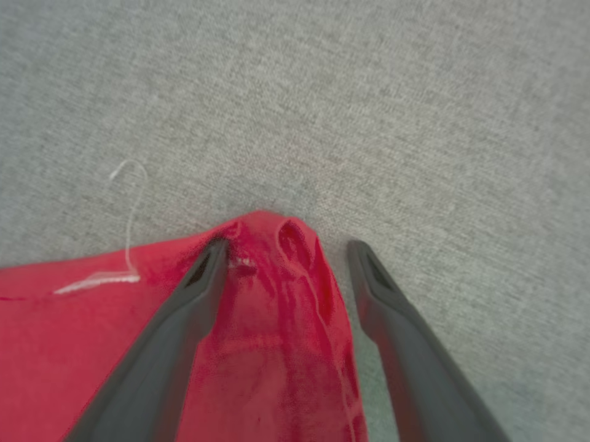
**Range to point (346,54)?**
103 millimetres.

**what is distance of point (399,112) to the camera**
103 millimetres.

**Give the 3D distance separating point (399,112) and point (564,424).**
121 millimetres.

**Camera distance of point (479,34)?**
106 millimetres.

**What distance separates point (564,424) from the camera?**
104 millimetres.

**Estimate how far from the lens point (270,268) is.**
98 millimetres.

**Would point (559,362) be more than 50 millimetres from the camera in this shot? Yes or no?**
Yes.

